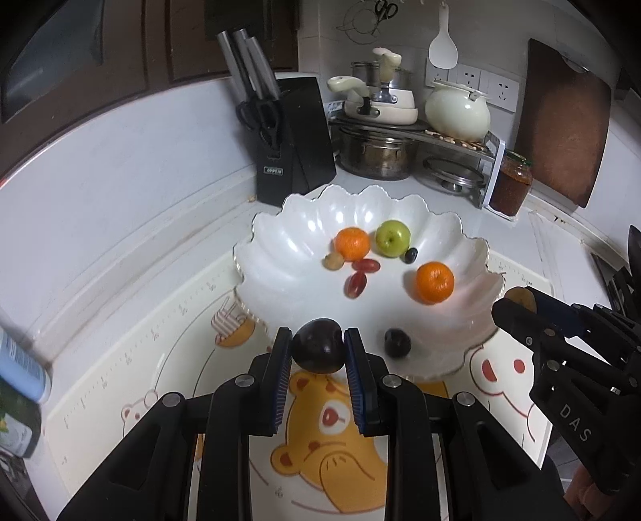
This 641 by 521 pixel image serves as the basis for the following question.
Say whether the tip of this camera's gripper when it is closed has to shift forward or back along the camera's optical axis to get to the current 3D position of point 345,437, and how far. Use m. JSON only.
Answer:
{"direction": "forward", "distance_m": 0.043}

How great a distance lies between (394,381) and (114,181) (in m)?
0.383

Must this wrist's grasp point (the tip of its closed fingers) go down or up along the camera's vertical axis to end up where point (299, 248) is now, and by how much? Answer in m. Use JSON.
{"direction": "up", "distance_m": 0.065}

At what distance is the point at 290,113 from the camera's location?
31.3cm

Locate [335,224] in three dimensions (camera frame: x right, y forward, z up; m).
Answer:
(0.025, 0.338, 0.067)

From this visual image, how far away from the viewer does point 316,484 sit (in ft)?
0.471

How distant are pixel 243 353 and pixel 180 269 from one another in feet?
0.583

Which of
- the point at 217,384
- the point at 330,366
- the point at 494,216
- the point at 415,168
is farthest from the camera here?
the point at 415,168

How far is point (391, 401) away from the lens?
69mm

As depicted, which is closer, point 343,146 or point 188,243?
point 188,243

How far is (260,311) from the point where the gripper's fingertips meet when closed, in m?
0.092

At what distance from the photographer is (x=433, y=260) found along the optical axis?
305mm

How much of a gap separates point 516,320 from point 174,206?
1.451 feet

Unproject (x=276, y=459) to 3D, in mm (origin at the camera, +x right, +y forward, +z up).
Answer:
(-34, 159, -155)

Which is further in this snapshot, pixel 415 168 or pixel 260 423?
pixel 415 168

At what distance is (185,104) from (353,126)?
0.351 meters

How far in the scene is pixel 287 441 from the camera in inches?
6.76

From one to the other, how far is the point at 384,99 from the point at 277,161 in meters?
0.276

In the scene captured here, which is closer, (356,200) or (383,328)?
(383,328)

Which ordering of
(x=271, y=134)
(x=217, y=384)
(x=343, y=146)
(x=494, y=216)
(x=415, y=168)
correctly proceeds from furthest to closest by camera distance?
(x=415, y=168) → (x=343, y=146) → (x=494, y=216) → (x=271, y=134) → (x=217, y=384)

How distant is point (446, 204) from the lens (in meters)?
0.461

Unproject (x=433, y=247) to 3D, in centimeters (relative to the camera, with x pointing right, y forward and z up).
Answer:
(15.9, 31.0, 3.4)

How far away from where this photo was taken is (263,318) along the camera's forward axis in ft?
0.666

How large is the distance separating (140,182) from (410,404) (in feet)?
1.298

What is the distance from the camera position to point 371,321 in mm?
252

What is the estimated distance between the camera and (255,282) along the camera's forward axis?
0.794 ft

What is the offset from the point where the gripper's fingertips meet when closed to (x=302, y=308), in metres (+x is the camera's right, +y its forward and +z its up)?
(-0.016, 0.133, -0.004)
